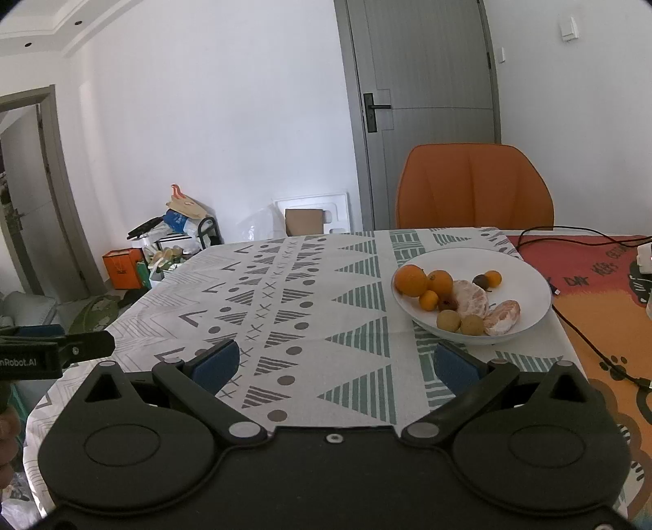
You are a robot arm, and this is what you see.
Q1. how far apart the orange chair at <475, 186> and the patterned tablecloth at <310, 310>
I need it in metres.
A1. About 0.668 m.

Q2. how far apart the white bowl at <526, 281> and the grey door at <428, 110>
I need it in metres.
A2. About 1.512 m.

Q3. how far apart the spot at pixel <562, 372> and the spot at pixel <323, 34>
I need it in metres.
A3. About 1.923 m.

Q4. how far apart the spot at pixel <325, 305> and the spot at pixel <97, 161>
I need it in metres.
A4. About 2.692 m.

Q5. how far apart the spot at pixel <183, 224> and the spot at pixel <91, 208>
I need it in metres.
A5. About 1.222 m.

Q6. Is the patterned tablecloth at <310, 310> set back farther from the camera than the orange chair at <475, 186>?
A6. No

